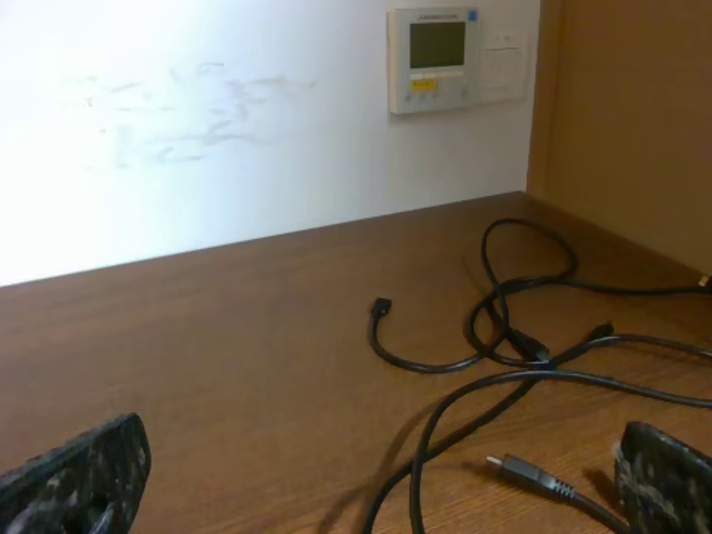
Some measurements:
Does the TCP fall short of the small plug at pixel (519, 473) after 24 cm along its heading?
Answer: No
Move the jaws to point at the small plug at pixel (519, 473): how far each way, in cm? Digits only. Count right and down as positive.
Answer: 8.1, 16.6
